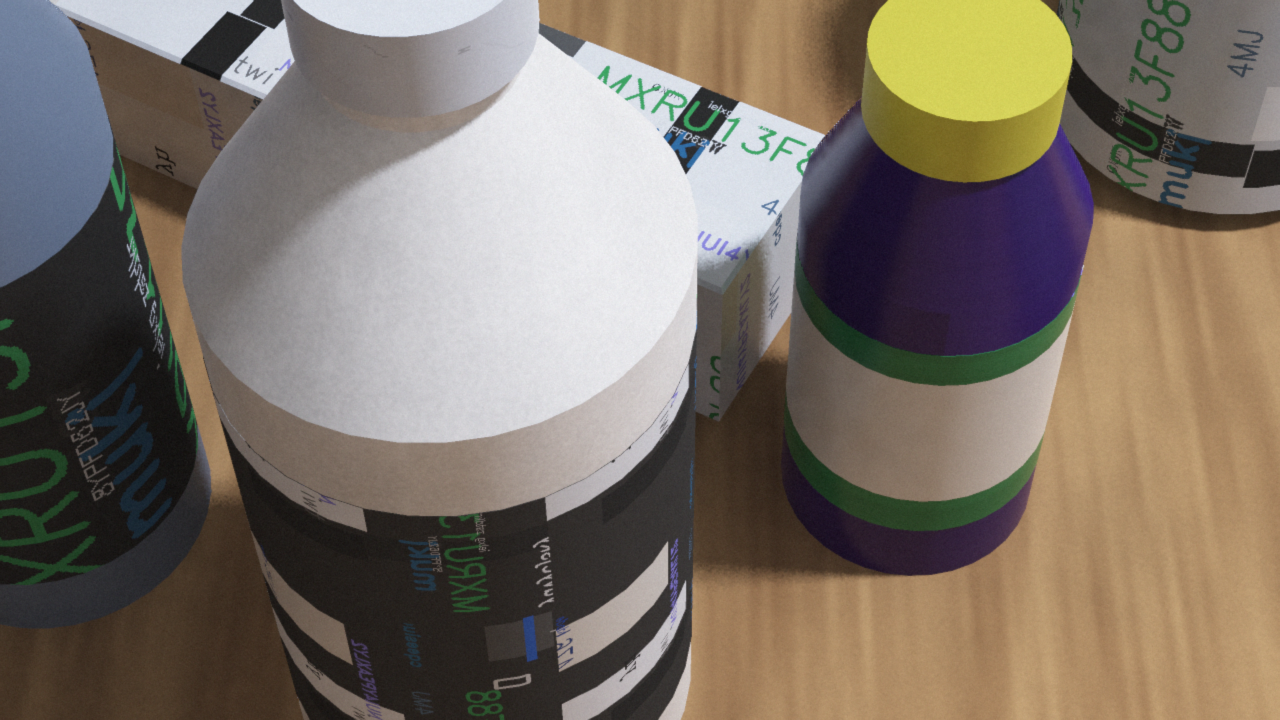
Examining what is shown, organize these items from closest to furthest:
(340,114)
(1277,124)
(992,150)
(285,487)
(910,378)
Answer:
(340,114) → (285,487) → (992,150) → (910,378) → (1277,124)

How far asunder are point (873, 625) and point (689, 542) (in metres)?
0.062

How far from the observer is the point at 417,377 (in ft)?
0.889

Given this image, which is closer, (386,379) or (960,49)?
(386,379)

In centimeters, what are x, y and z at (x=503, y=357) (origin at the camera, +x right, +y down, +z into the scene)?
(-1.7, 0.0, 27.1)

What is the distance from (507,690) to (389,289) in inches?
3.24

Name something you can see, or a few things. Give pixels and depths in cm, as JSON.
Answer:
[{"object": "bottle", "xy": [934, 287], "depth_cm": 33.5}]

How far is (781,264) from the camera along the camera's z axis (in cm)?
41.3

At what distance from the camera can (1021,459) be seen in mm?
380

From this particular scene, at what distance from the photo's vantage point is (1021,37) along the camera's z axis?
1.066 feet

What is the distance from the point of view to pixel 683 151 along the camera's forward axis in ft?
1.334

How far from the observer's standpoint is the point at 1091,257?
442 millimetres

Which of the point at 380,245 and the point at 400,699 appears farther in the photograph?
the point at 400,699

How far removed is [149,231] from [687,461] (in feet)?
0.563

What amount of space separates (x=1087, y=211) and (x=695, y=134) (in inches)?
3.52

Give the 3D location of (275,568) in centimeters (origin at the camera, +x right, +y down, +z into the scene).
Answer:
(-5.3, 3.0, 32.2)

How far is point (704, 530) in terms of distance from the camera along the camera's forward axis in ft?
1.323

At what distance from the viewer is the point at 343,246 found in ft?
0.875
